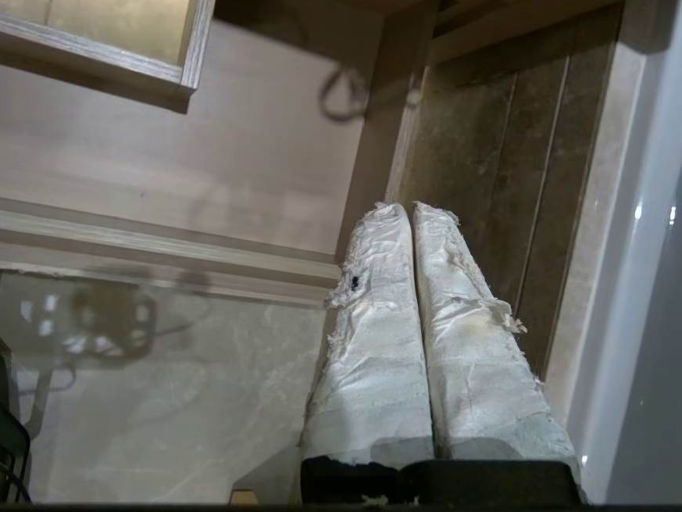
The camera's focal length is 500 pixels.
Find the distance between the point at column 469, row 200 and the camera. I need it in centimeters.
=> about 64.2cm
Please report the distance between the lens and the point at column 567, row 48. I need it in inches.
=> about 20.6in
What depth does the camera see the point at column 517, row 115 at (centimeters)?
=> about 58.2cm
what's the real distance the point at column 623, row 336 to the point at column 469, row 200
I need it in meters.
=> about 0.243m
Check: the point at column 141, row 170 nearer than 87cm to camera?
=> yes
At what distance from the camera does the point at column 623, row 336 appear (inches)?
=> about 19.5in
